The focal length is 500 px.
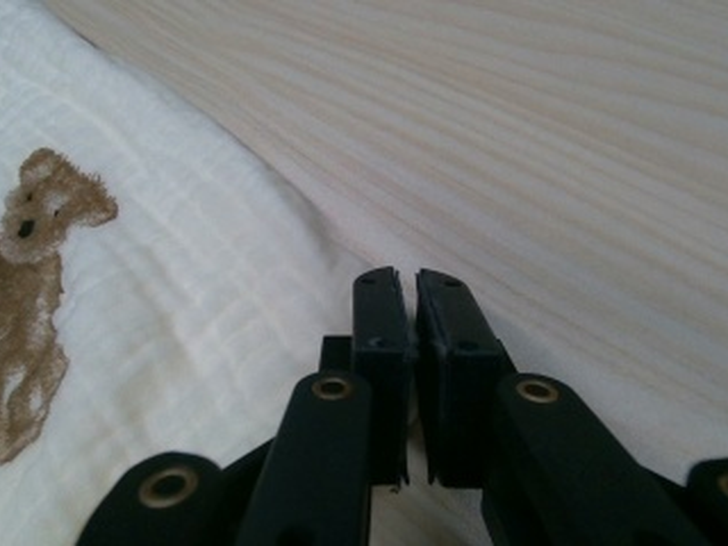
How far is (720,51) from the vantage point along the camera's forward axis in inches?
6.03

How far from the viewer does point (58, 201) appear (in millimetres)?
143

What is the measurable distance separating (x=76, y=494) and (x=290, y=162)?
9.7 centimetres

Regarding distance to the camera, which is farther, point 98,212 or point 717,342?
point 98,212

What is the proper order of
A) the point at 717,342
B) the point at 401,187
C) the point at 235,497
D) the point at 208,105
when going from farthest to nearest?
the point at 208,105, the point at 401,187, the point at 717,342, the point at 235,497

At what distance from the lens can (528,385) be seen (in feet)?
0.230

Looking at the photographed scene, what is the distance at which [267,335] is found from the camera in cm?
9.6

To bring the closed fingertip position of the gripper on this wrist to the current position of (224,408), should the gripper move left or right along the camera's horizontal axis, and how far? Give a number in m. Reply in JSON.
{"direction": "left", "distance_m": 0.032}

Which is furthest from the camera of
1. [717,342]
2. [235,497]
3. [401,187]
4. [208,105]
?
[208,105]

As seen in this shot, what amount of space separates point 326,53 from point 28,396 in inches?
5.24

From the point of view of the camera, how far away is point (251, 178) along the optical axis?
0.464ft

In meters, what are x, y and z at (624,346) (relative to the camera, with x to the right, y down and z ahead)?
(0.058, 0.016, 0.111)

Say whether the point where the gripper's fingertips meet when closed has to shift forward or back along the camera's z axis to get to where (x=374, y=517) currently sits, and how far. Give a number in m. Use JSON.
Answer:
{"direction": "back", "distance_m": 0.033}

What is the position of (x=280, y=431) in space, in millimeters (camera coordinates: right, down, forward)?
(-10, 20, 61)

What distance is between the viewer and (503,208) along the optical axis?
0.429 ft

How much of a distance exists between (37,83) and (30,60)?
1.4 centimetres

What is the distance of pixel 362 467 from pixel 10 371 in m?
0.106

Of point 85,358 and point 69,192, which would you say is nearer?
point 85,358

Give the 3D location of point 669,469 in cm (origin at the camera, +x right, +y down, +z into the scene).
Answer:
(6.0, 3.9, 9.8)

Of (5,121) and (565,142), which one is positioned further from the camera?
(5,121)

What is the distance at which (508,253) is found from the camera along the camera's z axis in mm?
124

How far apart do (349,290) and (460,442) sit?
0.039 m

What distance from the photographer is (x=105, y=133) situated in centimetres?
15.5

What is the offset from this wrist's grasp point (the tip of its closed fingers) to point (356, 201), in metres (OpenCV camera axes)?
(-0.009, -0.026, 0.023)

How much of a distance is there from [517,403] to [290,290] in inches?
2.09

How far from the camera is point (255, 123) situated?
6.00 inches

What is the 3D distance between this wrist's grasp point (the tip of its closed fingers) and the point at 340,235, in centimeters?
2.8
